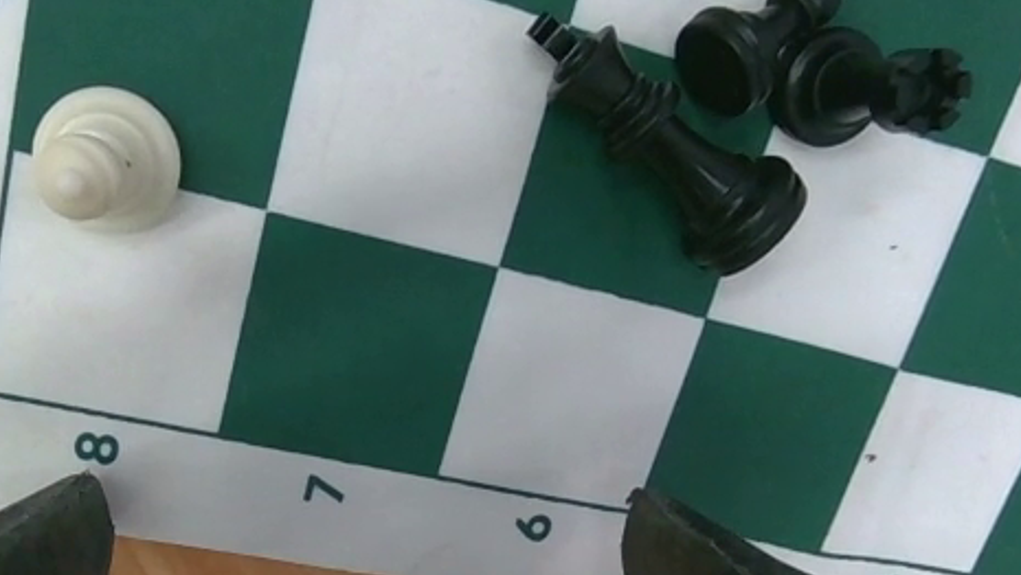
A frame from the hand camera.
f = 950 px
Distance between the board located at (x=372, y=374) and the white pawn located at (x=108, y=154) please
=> 0.051 metres
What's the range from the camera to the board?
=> 0.151 metres
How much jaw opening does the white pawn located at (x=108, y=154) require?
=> 0.020 metres
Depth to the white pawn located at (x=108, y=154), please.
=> 0.130 metres
